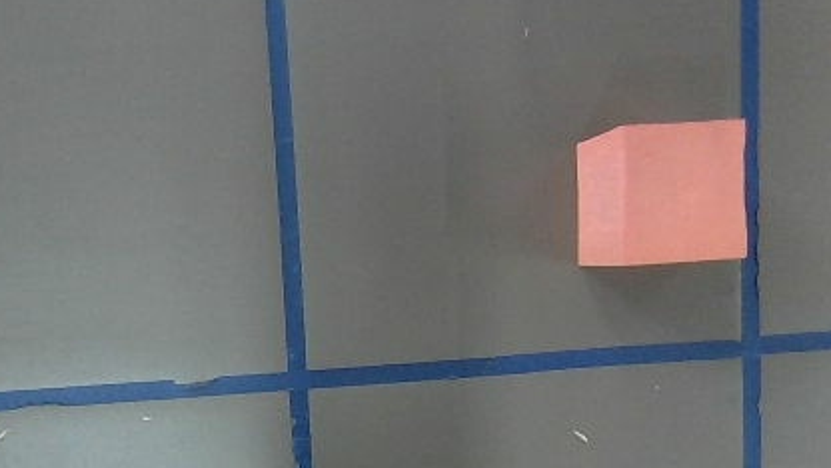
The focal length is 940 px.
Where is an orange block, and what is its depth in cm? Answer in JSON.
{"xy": [660, 187], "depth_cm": 42.1}
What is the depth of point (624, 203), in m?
0.423
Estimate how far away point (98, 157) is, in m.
0.467
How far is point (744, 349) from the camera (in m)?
0.494
